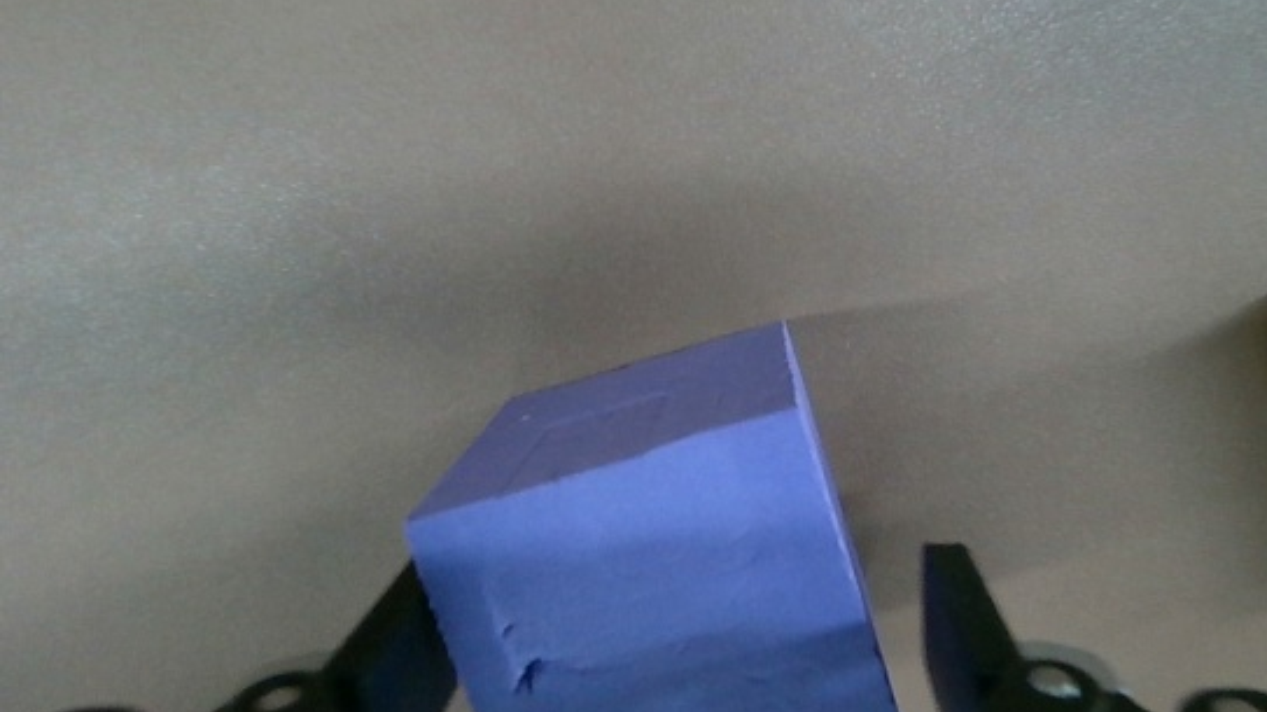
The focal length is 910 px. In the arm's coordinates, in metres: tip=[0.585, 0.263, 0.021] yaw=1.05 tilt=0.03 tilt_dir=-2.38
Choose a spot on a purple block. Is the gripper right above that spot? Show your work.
Purple block: pixel (635, 556)
Spot straight below the gripper: (692, 573)
Offset right in the picture ≈ -0.005 m
Offset up in the picture ≈ 0.019 m
Picture right, in the arm's axes = (cos(yaw), sin(yaw)) = (cos(1.05), sin(1.05)) = (0.498, 0.867)
Picture up, in the arm's axes = (-sin(yaw), cos(yaw)) = (-0.867, 0.498)
Move = offset right · picture right + offset up · picture up = -0.005 · (0.498, 0.867) + 0.019 · (-0.867, 0.498) = (-0.019, 0.005) m
New position = tip + move = (0.585, 0.263) + (-0.019, 0.005) = (0.566, 0.268) m
Length of the move = √((-0.019)² + 0.005²) = 0.01965 m
Lined up (within 0.02 m)? 0.01965 < 0.02, so yes
